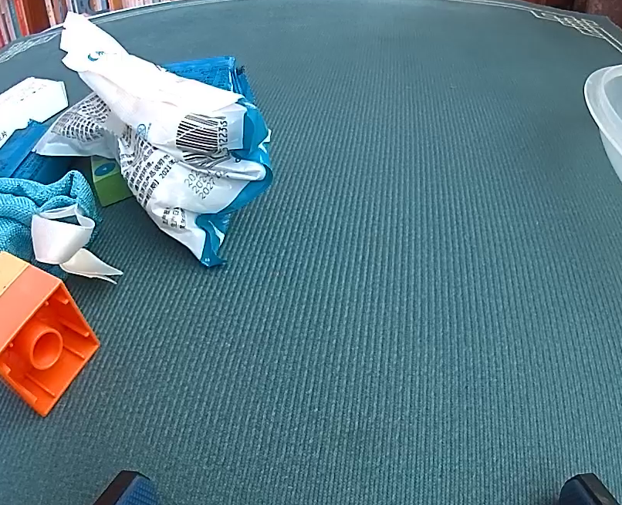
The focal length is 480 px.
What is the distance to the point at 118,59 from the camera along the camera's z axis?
17.8 cm

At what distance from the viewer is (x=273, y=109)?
24.9 cm

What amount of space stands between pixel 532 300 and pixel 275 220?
9.7 cm

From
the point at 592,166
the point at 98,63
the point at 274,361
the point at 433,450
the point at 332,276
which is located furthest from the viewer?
the point at 592,166

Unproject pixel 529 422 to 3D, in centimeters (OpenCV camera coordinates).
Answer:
(5.9, 4.4, 11.2)

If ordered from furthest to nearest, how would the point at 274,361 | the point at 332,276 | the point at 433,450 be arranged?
the point at 332,276 → the point at 274,361 → the point at 433,450

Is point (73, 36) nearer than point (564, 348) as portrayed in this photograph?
No

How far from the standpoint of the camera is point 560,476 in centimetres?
9.9

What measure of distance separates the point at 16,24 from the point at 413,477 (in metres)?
1.952

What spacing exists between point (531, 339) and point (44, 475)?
0.151m

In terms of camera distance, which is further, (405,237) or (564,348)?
(405,237)

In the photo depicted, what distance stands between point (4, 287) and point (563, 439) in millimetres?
168

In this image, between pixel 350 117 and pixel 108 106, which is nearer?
pixel 108 106

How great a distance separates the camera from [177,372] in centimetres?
13.3

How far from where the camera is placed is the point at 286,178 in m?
0.198

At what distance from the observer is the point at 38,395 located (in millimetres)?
122

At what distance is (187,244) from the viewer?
0.160m

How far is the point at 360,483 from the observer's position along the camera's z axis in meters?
0.105

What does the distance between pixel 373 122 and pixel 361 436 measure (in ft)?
0.538

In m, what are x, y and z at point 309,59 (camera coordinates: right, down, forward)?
(-0.004, -0.132, 0.305)

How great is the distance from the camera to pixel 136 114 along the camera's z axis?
0.157 meters

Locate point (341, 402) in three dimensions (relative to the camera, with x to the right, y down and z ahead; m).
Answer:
(0.008, 0.040, 0.122)

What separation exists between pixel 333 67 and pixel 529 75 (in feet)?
0.435
